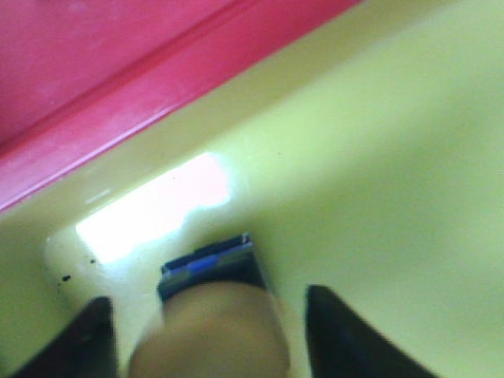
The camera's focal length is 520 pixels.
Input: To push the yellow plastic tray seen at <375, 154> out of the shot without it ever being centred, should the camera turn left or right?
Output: left
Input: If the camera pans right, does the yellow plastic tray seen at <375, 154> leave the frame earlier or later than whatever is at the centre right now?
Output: later
